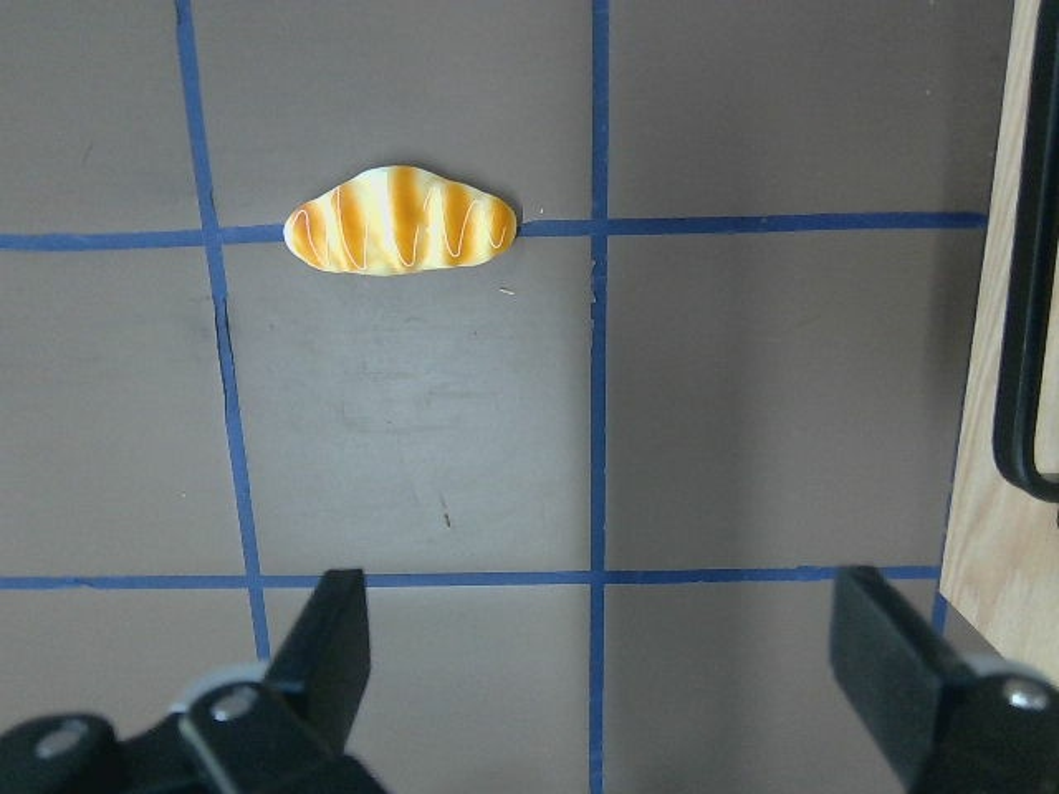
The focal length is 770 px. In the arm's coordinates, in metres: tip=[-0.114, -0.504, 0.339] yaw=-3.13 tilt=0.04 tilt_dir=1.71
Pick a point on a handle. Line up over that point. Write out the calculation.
Handle: at (1035, 243)
Going straight down, the gripper lands at: (570, 324)
Offset right in the picture ≈ 0.147 m
Offset up in the picture ≈ 0.059 m
Picture right, in the arm's axes = (cos(yaw), sin(yaw)) = (cos(-3.13), sin(-3.13)) = (-1.000, -0.012)
Picture up, in the arm's axes = (-sin(yaw), cos(yaw)) = (0.012, -1.000)
Move = offset right · picture right + offset up · picture up = 0.147 · (-1.000, -0.012) + 0.059 · (0.012, -1.000) = (-0.146, -0.061) m
New position = tip + move = (-0.114, -0.504) + (-0.146, -0.061) = (-0.260, -0.565) m
Distance to move = √((-0.146)² + (-0.061)²) = 0.158 m
Already lined up (within 0.02 m)? 0.158 ≥ 0.02, so no
